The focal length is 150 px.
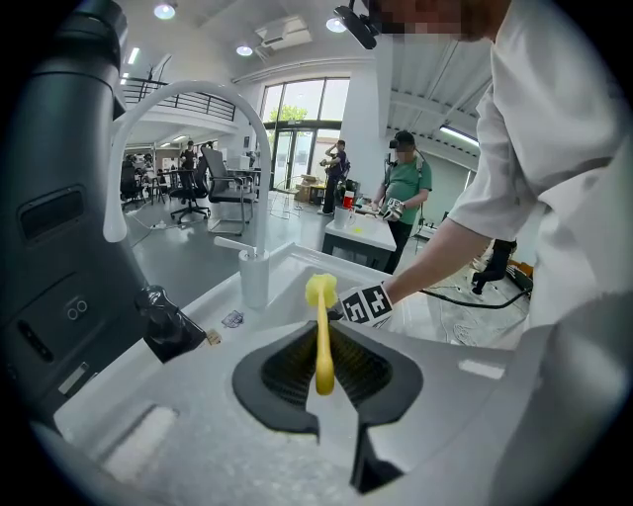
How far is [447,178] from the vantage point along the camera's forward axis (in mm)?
3335

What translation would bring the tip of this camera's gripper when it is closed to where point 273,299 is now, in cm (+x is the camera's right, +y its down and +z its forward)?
(-11.1, 6.4, 20.4)

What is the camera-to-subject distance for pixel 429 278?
0.830 feet

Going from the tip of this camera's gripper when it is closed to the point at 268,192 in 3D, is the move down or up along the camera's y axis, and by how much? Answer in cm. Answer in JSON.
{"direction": "up", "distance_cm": 14.2}

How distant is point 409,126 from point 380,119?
102.5cm

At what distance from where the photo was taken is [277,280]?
37.5 cm

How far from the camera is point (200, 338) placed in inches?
5.66

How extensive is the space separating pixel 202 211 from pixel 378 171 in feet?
14.009

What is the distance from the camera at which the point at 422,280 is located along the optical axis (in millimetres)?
260

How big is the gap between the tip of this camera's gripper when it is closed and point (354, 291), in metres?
0.160

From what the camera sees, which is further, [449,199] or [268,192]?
[449,199]

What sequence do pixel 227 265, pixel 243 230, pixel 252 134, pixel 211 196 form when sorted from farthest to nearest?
pixel 252 134 > pixel 243 230 > pixel 211 196 > pixel 227 265

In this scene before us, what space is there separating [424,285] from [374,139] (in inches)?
183.65

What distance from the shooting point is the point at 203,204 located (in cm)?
225.1

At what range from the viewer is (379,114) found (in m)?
2.307

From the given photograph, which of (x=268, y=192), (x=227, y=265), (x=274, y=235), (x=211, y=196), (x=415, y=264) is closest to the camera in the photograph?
(x=268, y=192)

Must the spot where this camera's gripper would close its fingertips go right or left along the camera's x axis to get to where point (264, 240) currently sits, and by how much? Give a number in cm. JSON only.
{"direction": "left", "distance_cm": 10.6}

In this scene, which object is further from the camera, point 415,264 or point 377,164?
point 377,164

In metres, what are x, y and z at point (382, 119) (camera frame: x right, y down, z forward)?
(1.342, -2.771, 2.480)

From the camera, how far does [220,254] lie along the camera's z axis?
49.90 inches

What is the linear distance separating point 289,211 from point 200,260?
2202mm

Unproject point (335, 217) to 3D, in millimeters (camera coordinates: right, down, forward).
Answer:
(92, -171, 845)

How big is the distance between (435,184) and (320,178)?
353.5 cm

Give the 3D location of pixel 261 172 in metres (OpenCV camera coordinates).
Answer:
(-0.089, -0.114, 0.205)

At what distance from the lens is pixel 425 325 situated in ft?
0.954

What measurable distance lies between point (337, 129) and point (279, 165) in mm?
2296

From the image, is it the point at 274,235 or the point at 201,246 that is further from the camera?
the point at 274,235
